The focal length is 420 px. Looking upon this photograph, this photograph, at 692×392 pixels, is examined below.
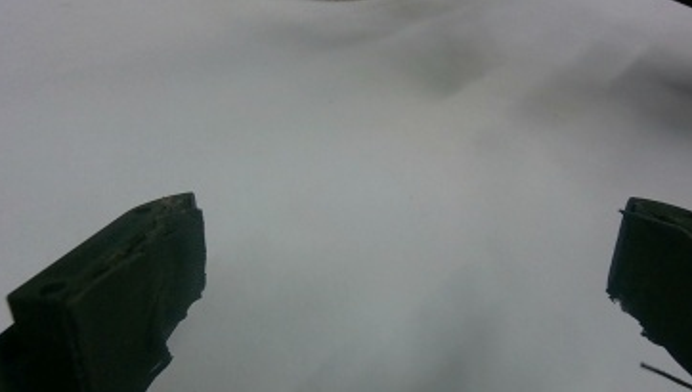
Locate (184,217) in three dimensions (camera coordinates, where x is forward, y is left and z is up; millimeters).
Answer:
(80, 30, -4)

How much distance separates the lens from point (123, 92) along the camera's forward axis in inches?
8.65

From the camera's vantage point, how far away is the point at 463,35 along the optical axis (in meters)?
0.320

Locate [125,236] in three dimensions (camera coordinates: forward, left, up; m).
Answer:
(0.069, 0.036, -0.007)

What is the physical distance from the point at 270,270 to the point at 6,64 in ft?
0.610

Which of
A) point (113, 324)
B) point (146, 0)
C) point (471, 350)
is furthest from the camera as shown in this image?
point (146, 0)

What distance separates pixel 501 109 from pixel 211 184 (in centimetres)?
18.0

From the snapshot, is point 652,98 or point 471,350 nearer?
point 471,350

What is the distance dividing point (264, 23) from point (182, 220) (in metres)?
0.244

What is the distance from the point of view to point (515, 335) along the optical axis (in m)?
0.156

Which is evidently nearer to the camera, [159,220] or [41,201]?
[159,220]

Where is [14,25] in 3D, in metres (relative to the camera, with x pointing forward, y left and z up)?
(0.246, 0.189, 0.097)

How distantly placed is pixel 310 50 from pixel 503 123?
0.132 meters

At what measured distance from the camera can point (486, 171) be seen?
217mm

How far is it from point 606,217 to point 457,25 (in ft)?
0.652

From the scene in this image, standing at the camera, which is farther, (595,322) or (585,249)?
(585,249)

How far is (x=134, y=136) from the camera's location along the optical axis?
19.9cm

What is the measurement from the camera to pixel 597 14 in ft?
1.294

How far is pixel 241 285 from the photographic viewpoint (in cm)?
15.6

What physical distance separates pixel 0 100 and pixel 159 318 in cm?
19.6

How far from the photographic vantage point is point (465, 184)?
0.682 ft

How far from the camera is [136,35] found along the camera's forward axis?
256 millimetres

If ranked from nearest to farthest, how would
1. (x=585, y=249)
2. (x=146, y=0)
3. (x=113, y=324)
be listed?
(x=113, y=324) < (x=585, y=249) < (x=146, y=0)
